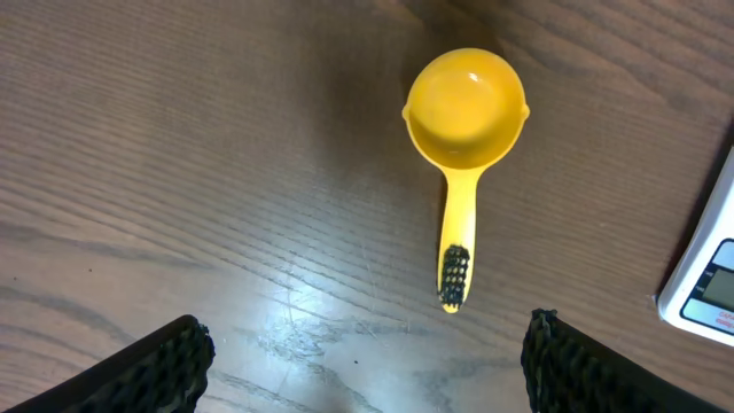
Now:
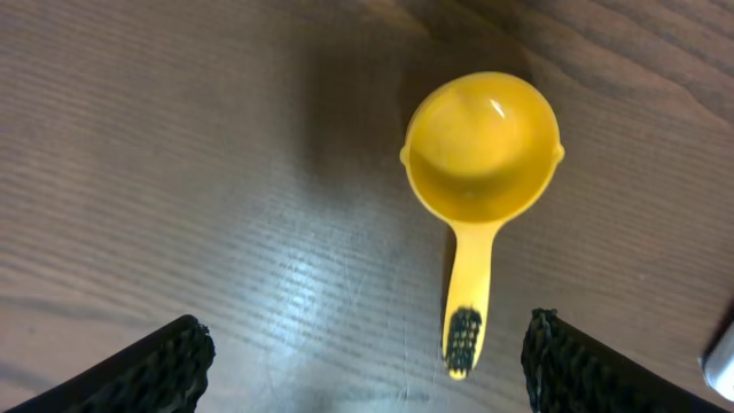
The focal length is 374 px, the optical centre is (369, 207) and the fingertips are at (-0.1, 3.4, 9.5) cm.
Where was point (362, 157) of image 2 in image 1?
[369, 123]
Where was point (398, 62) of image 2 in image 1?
[400, 47]
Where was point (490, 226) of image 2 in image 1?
[474, 171]
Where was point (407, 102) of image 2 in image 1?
[407, 79]
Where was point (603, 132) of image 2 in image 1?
[564, 104]
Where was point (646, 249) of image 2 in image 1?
[604, 201]
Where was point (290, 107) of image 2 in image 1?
[313, 82]
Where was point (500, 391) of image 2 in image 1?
[488, 326]
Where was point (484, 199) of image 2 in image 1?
[468, 153]
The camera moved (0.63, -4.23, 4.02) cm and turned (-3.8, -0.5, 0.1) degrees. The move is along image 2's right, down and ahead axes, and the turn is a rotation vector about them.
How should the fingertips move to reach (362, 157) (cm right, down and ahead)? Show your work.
Same point in image 1: (369, 123)
Lens distortion: small
Corrected for the turn = (369, 123) rotated by (3.8, 0.5, -0.1) degrees = (372, 97)
Disparity in y = 97 − 157 = -60 px
Pixels from centre = 97 − 207 = -110 px
Depth = (focal length × move down − pixels from centre × move ahead) / disparity = (374 × (-4.23) − (-110) × 4.02) / (-60) = (-1582.02 − (-442.2)) / (-60) = -1139.82 / (-60) = 19.0 cm
Right of the camera = (x − centre x) × depth / focal length = (362 − 369) × 19.0 / 374 = -0.4 cm
Down from the camera = (y − centre y) × depth / focal length = (157 − 207) × 19.0 / 374 = -2.5 cm
From the fingertips = (right, down, depth) − fingertips = (-0.4, -2.5, 19.0) − (-0.1, 3.4, 9.5) = (-0.3, -5.9, 9.5) cm
Between the fingers? no
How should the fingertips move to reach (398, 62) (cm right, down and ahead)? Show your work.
Same point in image 1: (400, 47)
Lens distortion: small
Corrected for the turn = (400, 47) rotated by (3.8, 0.5, -0.1) degrees = (404, 17)
Disparity in y = 17 − 62 = -45 px
Pixels from centre = 17 − 207 = -190 px
Depth = (focal length × move down − pixels from centre × move ahead) / disparity = (374 × (-4.23) − (-190) × 4.02) / (-45) = (-1582.02 − (-763.8)) / (-45) = -818.22 / (-45) = 18.2 cm
Right of the camera = (x − centre x) × depth / focal length = (398 − 369) × 18.2 / 374 = 1.4 cm
Down from the camera = (y − centre y) × depth / focal length = (62 − 207) × 18.2 / 374 = -7.1 cm
From the fingertips = (right, down, depth) − fingertips = (1.4, -7.1, 18.2) − (-0.1, 3.4, 9.5) = (1.5, -10.5, 8.7) cm
Between the fingers? no
